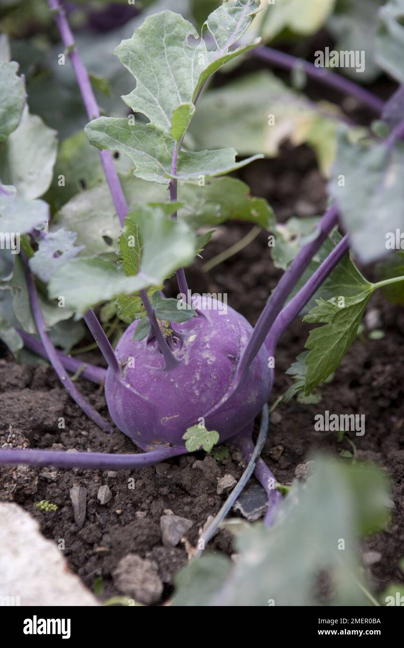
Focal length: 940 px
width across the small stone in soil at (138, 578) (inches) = 1
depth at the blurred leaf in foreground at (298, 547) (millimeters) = 323
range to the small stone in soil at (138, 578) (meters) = 0.41
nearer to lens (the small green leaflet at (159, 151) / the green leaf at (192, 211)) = small green leaflet
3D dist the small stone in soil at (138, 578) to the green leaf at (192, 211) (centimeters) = 24
